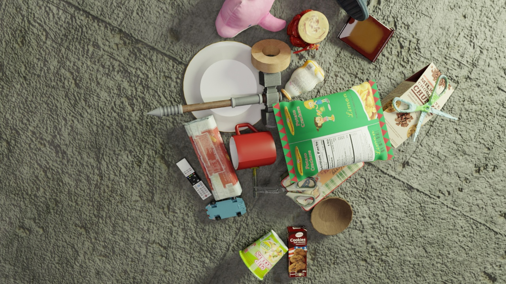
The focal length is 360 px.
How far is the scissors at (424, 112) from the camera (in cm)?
87.4
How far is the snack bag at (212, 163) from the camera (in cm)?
93.6
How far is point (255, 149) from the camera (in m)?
0.87
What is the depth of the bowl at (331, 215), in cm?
99.4
